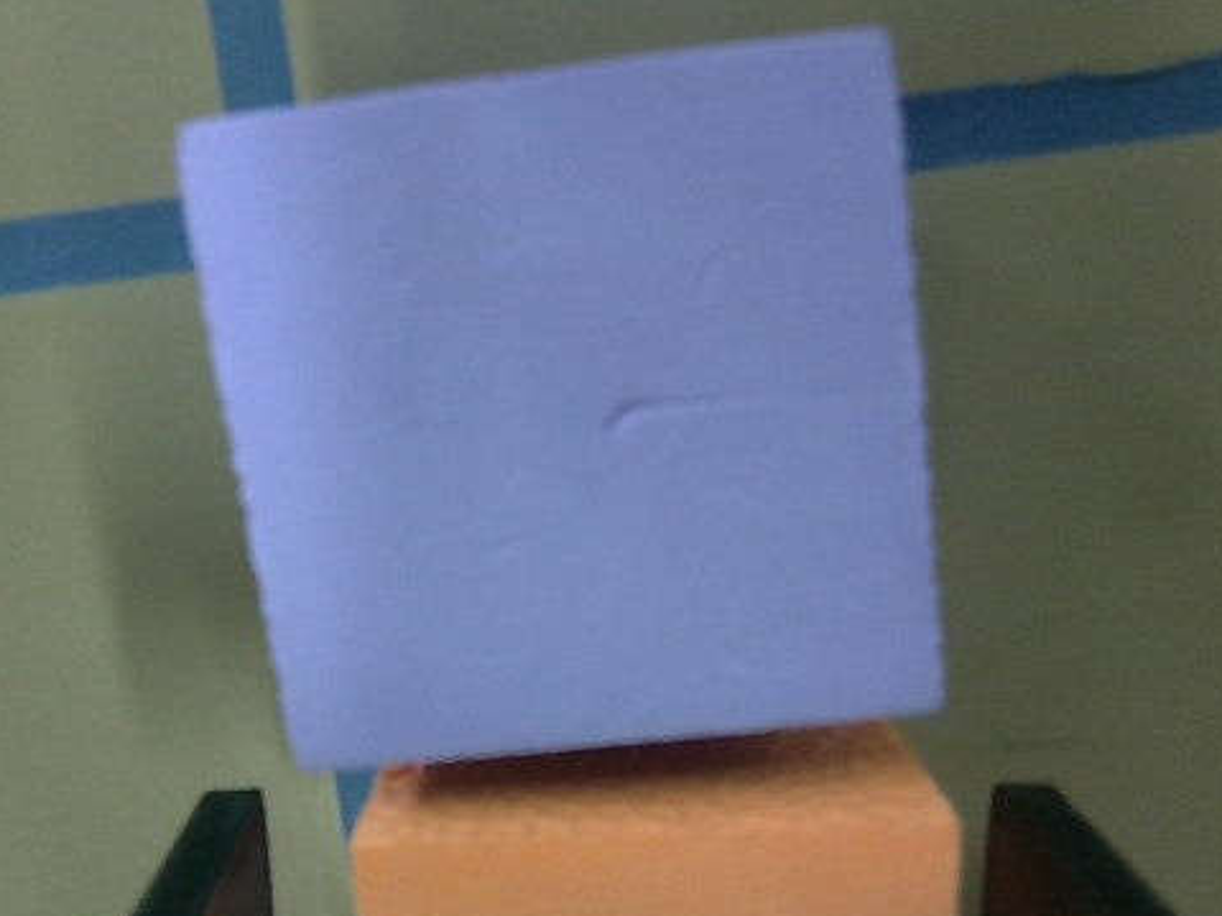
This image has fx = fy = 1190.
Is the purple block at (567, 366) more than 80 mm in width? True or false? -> False
